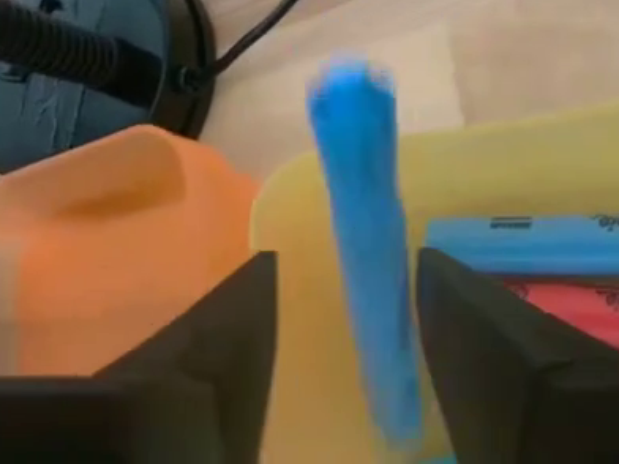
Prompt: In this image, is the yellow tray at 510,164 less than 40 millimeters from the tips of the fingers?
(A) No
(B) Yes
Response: (A)

